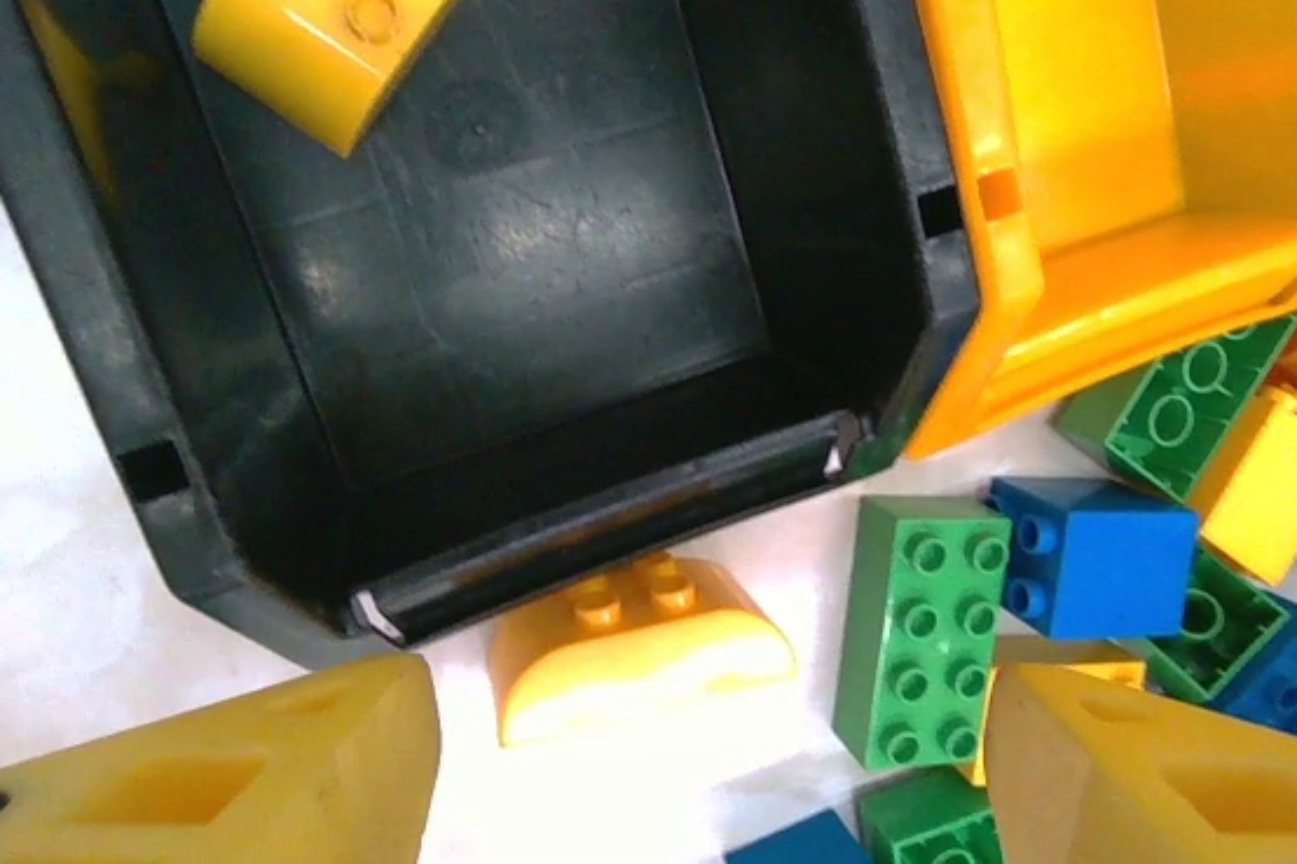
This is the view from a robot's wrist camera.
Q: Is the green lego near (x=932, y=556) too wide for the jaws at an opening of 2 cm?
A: Yes
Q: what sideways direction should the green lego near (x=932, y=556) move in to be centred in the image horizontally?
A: Left
